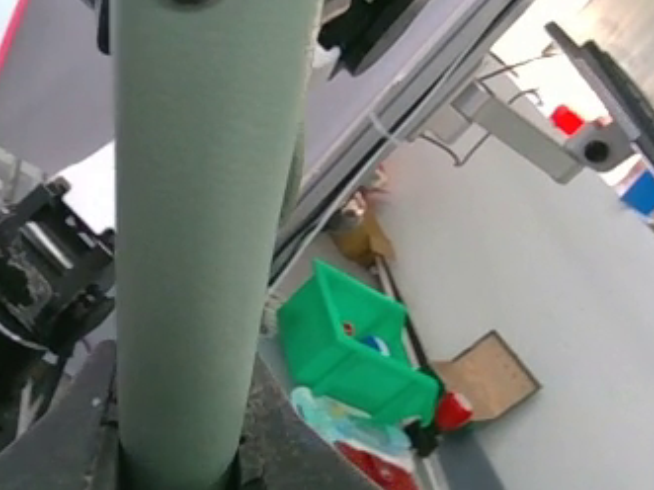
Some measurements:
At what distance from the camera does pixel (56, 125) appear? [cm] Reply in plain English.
The depth of pixel (56, 125) is 78.2cm.
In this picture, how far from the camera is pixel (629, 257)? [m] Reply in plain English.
Measured from the camera, pixel (629, 257) is 2.966m away.
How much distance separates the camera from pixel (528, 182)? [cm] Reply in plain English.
The distance from the camera to pixel (528, 182) is 342.3cm.
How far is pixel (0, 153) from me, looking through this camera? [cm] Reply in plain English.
Pixel (0, 153) appears at a camera distance of 78.1cm.
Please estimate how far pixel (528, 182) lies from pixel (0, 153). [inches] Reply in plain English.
Going straight from pixel (528, 182) to pixel (0, 153) covers 112.2in.
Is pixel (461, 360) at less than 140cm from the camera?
no
